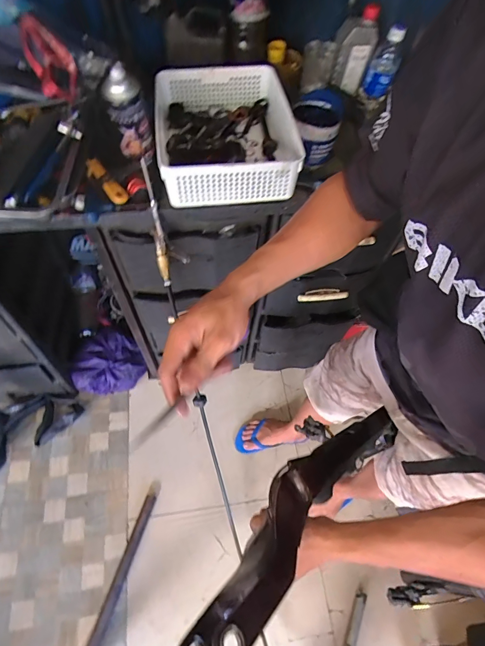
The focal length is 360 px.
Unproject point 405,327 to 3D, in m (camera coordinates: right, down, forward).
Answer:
(0.195, 0.006, 0.426)

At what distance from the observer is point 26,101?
63.3cm

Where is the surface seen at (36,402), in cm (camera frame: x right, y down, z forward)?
(-74.1, 28.7, 128.2)

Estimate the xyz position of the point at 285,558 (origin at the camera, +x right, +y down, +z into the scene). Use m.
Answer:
(0.048, 0.266, 0.401)

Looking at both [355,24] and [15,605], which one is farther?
[15,605]

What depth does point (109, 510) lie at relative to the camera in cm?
117.5

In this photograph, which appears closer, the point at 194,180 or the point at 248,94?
the point at 194,180

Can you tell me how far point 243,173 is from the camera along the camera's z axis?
59.2cm

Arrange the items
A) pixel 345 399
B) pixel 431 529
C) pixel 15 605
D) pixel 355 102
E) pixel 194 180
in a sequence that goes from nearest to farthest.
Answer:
pixel 431 529 → pixel 194 180 → pixel 345 399 → pixel 355 102 → pixel 15 605

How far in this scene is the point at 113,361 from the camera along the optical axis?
1.275 metres

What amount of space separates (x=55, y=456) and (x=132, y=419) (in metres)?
0.284

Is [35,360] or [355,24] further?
[35,360]

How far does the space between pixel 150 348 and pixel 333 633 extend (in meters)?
1.026

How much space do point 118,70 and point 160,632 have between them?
134.8cm

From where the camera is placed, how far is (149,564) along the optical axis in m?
1.102

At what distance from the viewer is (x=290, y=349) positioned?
1.208 metres

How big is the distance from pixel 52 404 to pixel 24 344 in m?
0.387

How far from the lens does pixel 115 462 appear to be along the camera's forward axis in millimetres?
1265

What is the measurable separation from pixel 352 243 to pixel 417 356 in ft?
0.540

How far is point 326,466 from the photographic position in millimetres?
490

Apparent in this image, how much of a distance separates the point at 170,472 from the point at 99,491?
0.235 metres

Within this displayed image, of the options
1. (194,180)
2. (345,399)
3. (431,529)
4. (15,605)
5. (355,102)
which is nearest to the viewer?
(431,529)

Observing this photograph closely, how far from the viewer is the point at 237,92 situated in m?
0.784
